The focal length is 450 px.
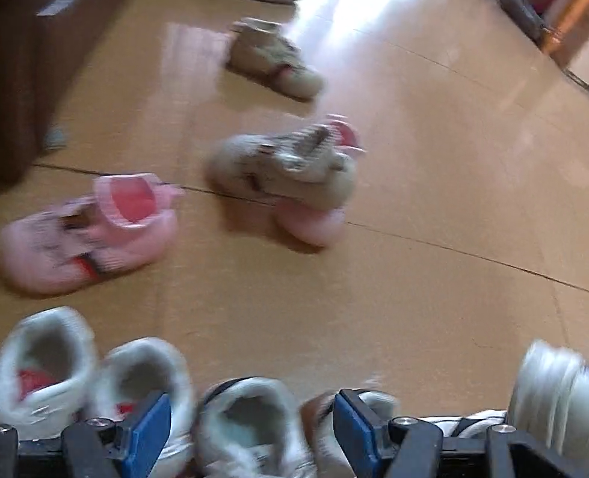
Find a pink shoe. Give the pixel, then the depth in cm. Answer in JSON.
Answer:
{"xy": [89, 234], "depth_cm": 28.3}

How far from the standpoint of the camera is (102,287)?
1.014 ft

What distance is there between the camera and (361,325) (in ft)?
1.22

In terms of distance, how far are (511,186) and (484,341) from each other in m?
0.31

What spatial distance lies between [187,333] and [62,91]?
265 millimetres

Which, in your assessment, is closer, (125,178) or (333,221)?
(125,178)

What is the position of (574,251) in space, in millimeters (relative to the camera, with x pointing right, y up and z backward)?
(437, -6, -605)

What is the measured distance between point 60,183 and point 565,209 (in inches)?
28.95

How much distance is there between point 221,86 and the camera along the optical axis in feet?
1.65

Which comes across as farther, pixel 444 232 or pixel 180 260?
pixel 444 232

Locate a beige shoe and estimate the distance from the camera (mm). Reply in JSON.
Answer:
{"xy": [269, 59], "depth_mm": 511}

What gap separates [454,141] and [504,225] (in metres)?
0.15

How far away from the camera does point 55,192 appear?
0.34 m

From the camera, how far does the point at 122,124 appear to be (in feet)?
1.36

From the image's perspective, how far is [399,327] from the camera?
387 millimetres

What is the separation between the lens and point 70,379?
0.22 meters

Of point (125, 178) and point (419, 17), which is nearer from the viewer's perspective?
point (125, 178)

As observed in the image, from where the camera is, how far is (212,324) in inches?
12.77

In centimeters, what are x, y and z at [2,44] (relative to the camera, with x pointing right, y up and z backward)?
(-19.0, 13.8, -23.7)
